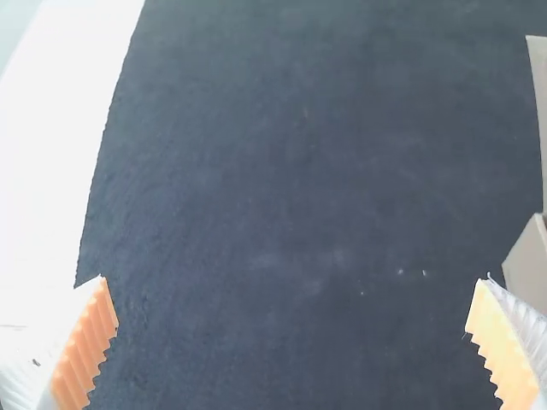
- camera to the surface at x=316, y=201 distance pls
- 16.3 in
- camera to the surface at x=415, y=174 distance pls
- 16.5 in
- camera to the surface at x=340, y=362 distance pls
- 13.3 in
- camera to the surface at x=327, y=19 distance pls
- 21.8 in
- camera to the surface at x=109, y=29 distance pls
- 24.2 in
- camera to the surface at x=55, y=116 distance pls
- 21.1 in
